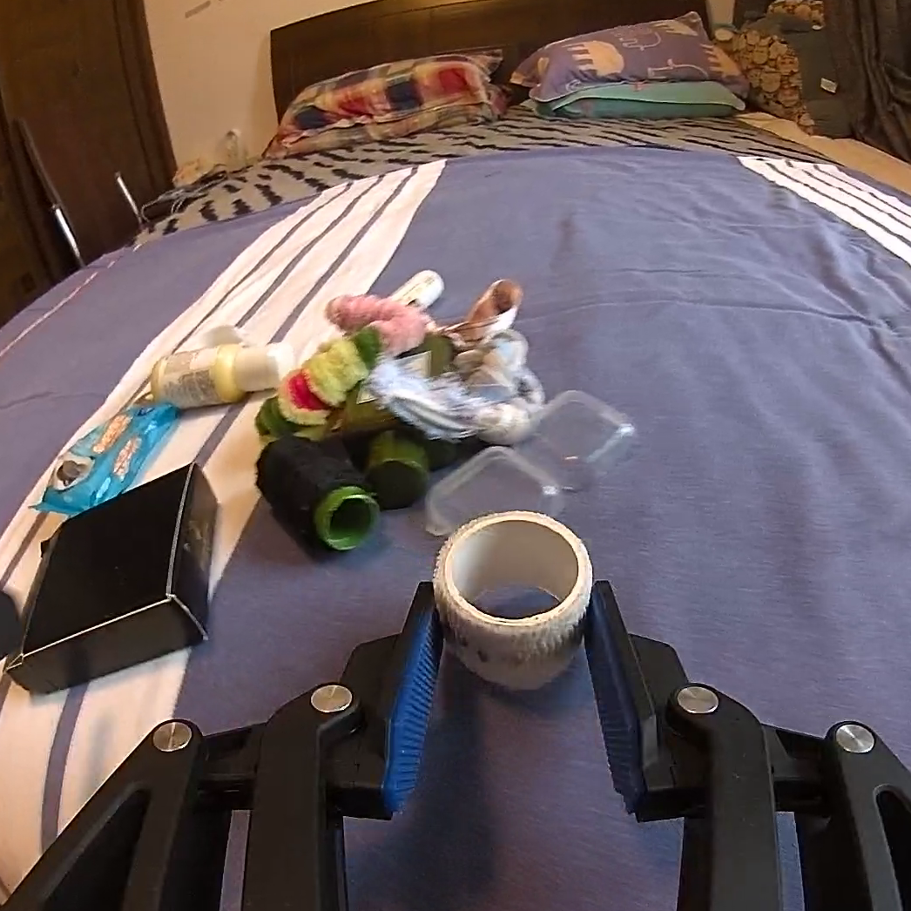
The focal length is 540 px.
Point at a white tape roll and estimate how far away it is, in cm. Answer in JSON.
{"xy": [502, 550], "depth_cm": 12.7}
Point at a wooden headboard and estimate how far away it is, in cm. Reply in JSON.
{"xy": [511, 16], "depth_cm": 127.3}
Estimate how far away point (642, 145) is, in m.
0.83
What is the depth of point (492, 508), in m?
0.17
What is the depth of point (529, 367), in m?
0.24
